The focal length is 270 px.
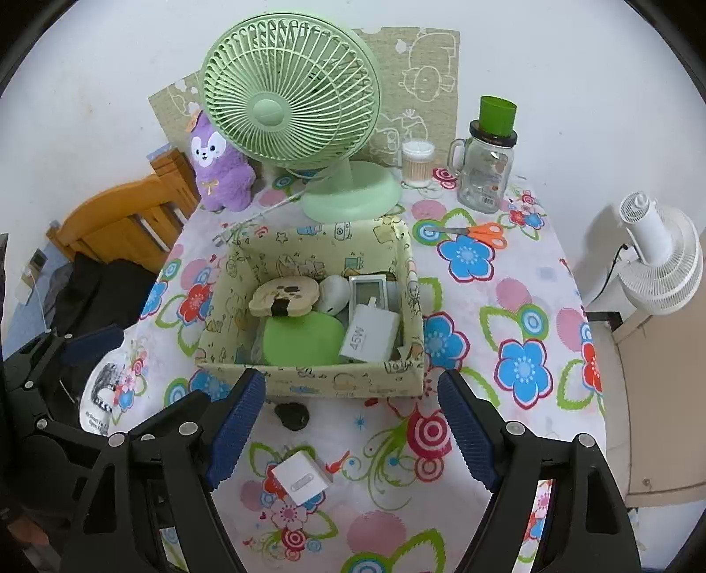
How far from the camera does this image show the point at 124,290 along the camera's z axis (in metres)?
0.669

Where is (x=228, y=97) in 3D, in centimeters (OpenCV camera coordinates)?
(-13.0, -21.7, 20.5)

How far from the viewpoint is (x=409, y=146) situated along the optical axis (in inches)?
15.28

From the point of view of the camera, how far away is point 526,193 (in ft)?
1.324

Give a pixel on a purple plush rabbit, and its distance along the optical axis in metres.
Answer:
[219, 165], 0.397 metres

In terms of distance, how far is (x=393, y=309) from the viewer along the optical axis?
0.992 feet

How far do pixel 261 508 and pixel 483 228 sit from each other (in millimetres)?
469

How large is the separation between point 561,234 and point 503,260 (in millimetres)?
432

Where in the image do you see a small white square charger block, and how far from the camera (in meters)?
[300, 481], 0.211 meters

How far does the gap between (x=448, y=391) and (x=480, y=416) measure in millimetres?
24

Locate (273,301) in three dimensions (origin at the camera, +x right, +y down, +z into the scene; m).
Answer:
(-0.079, -0.001, 0.272)

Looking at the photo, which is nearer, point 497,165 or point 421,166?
point 497,165

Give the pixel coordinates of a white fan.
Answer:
(662, 260)

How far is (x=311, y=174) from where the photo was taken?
1.533 ft

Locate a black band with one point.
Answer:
[284, 298]

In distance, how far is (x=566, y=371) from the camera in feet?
0.794

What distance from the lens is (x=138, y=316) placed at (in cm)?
66.9

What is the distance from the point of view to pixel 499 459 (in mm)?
61

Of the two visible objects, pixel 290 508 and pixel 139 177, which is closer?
pixel 290 508

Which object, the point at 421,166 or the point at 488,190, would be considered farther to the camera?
the point at 421,166

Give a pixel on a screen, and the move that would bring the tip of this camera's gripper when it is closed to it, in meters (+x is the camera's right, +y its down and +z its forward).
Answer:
(369, 289), offset (0.019, -0.051, 0.177)

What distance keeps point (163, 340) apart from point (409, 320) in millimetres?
362

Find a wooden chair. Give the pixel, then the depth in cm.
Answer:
(128, 221), 58.5 cm
